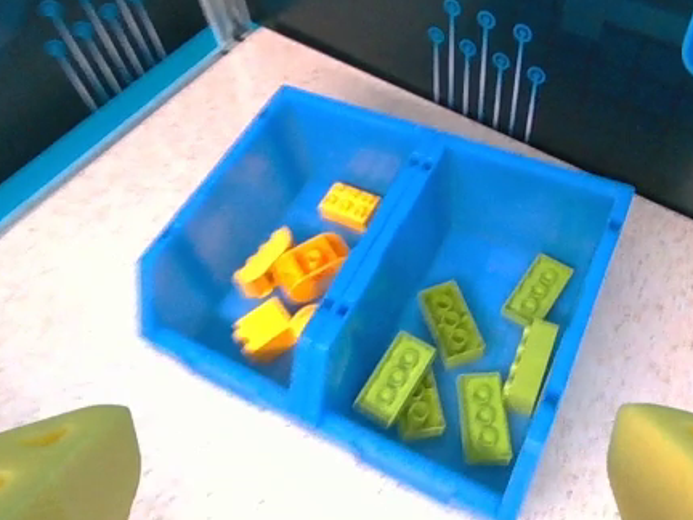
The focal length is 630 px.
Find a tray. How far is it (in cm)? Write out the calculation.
Pixel: (538, 172)
Edge pixels: (173, 219), (574, 363)
Apparent span = √((574 − 173)² + (363 − 219)²) = 426 px
True span ≈ 30.6 cm
Depth = focal length × true span / apparent span = 630 × 30.6 / 426 = 45.3 cm
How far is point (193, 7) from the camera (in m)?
0.804
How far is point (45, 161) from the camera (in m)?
0.718
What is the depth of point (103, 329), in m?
0.561
